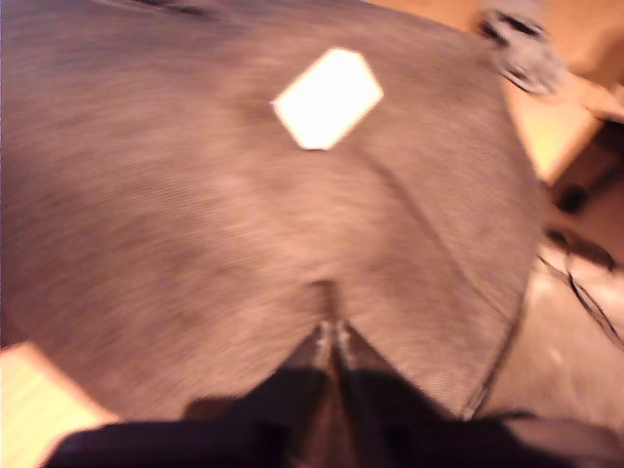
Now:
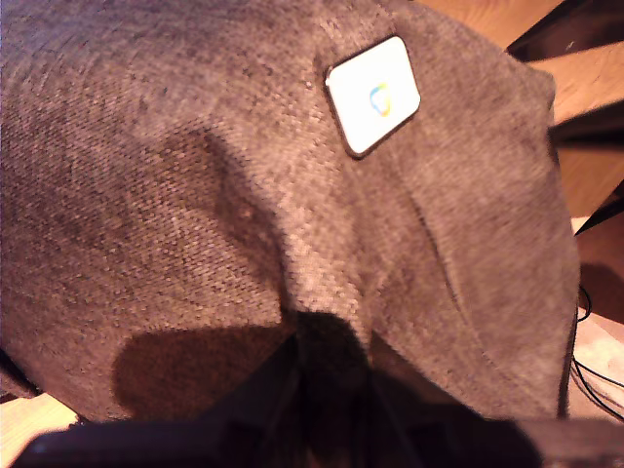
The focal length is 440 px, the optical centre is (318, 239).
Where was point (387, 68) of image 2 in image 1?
out of view
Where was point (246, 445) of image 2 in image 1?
on the gripper
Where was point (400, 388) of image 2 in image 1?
on the gripper
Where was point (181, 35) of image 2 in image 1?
out of view
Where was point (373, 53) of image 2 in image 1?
out of view
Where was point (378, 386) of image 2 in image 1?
on the gripper
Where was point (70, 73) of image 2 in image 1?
out of view
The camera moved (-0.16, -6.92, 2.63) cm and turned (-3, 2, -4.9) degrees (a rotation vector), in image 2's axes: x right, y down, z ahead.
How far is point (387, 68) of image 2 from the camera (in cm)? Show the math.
Same point in image 1: out of view, so can't triangulate
Depth ≈ 15.0 cm
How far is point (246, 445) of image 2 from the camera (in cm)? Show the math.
Same point in image 1: it moves with the camera, so can't triangulate
Depth ≈ 6.5 cm
